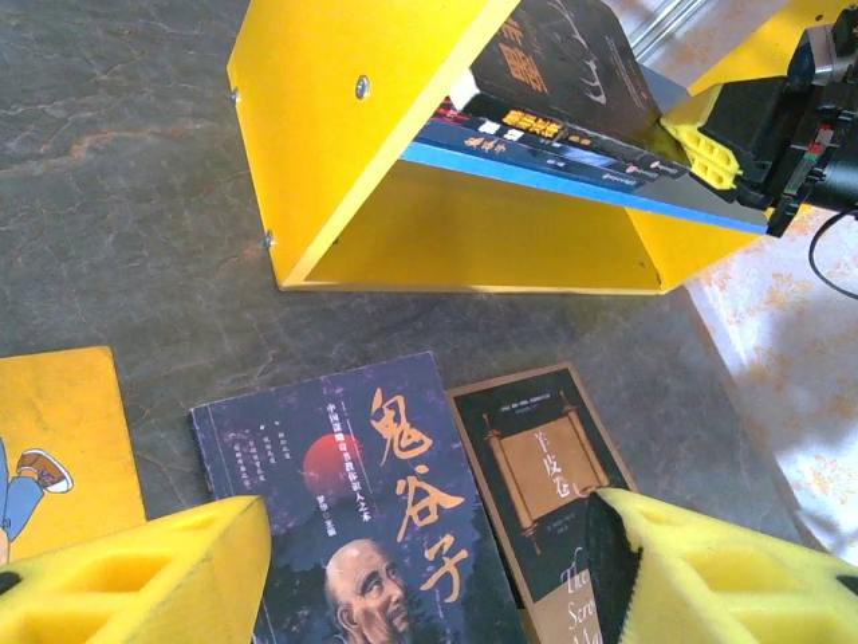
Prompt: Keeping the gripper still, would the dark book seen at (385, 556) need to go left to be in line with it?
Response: no

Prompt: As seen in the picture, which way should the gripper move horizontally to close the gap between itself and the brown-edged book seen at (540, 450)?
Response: right

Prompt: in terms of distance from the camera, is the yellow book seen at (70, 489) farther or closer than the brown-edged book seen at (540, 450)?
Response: closer

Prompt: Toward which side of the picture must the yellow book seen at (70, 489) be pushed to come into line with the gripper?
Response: right

